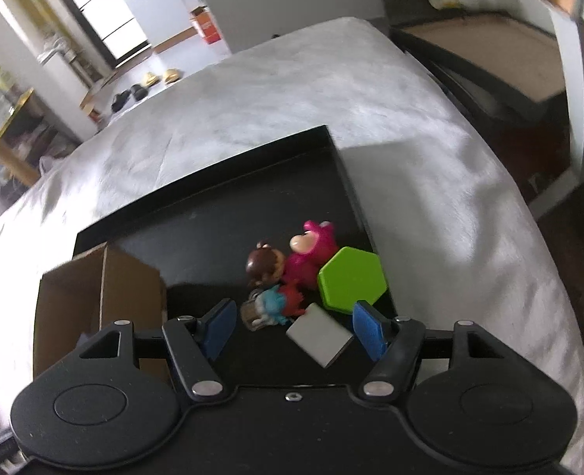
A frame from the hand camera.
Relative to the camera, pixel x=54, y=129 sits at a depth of 123.2 centimeters.
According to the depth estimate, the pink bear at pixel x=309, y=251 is 25.1 centimeters from the camera.
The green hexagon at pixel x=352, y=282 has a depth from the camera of 20.8 centimeters.
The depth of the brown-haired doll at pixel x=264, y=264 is 25.2 centimeters.
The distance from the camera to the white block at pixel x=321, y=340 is 22.7 centimeters.
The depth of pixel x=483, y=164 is 25.7 centimeters.
